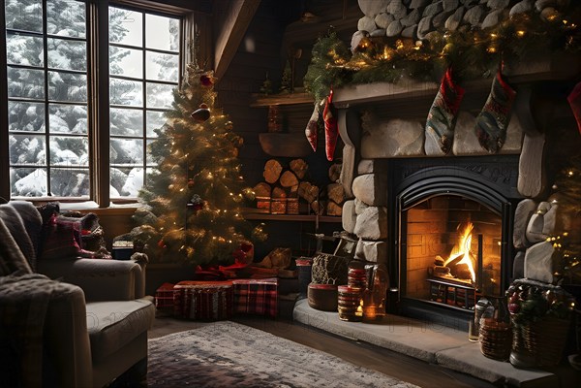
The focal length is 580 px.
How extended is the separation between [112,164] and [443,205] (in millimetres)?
2722

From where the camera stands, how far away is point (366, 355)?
11.2 feet

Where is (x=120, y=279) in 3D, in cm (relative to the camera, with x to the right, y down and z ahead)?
(-84, 43, 288)

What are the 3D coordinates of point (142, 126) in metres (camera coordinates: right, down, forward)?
(-1.29, -0.59, 5.07)

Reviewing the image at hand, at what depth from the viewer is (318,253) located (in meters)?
4.37

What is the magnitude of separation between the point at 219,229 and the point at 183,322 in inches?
34.8

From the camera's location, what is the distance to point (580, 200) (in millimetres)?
2982

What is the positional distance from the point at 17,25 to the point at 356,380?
11.9 feet

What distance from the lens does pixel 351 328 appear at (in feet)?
12.3

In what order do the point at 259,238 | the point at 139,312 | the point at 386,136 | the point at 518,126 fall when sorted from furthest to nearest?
the point at 259,238 → the point at 386,136 → the point at 518,126 → the point at 139,312

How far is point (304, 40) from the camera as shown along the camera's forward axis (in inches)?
207

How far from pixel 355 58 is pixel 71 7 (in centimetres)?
241

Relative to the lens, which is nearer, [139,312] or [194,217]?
[139,312]

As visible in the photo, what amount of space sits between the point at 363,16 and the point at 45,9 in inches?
98.2

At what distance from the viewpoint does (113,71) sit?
4926 millimetres

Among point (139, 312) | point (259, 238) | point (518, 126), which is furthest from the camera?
point (259, 238)

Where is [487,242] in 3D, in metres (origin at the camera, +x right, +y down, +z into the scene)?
(1.30, 0.32, 3.84)

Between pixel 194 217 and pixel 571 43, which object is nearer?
pixel 571 43

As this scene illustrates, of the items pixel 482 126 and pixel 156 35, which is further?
pixel 156 35

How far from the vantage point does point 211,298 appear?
167 inches

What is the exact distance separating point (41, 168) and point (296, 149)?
2.14 meters

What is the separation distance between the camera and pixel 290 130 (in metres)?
5.34

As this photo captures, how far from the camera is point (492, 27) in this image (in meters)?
3.16
